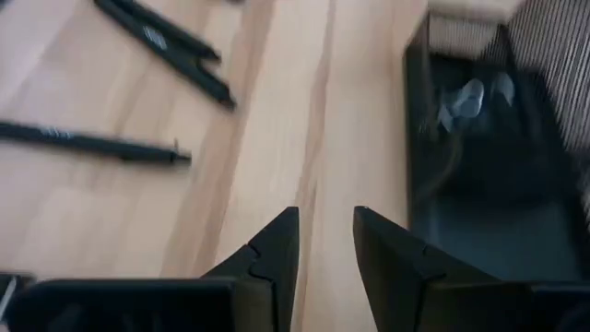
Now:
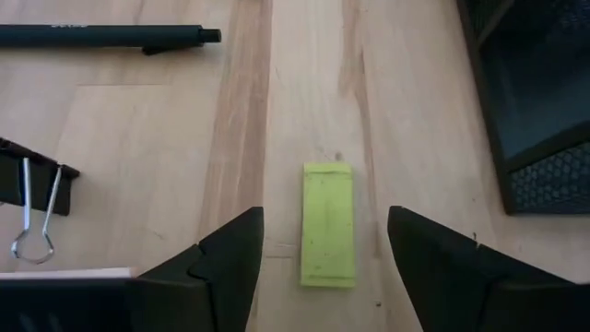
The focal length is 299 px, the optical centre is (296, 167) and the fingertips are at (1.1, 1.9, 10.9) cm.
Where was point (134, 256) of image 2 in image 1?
out of view
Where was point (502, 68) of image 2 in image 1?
[434, 211]
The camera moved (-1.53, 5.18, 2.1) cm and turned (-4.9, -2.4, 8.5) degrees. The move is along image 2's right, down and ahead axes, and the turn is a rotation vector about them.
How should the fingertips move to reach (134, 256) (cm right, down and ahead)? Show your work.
Same point in image 1: out of view, so can't triangulate
Estimated depth ~ 11.7 cm
Right of the camera = (x - centre x) * depth / focal length = (134 - 296) * 11.7 / 299 = -6.3 cm
Down from the camera = (y - centre y) * depth / focal length = (256 - 167) * 11.7 / 299 = 3.5 cm
Offset = (right, down, depth) - fingertips = (-6.3, 3.5, 11.7) - (1.1, 1.9, 10.9) = (-7.4, 1.6, 0.8) cm
Between the fingers? no
